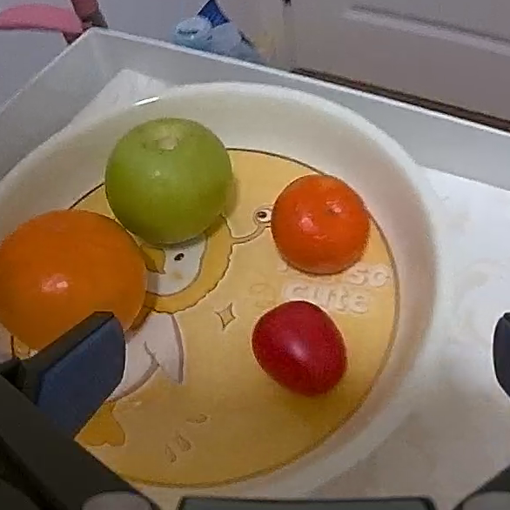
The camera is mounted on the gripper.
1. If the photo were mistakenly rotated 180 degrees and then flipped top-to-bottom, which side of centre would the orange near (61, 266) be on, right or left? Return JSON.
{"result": "right"}
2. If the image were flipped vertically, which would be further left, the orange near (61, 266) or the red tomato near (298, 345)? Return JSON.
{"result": "the orange"}
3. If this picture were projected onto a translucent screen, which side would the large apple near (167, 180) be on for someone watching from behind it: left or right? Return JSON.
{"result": "right"}
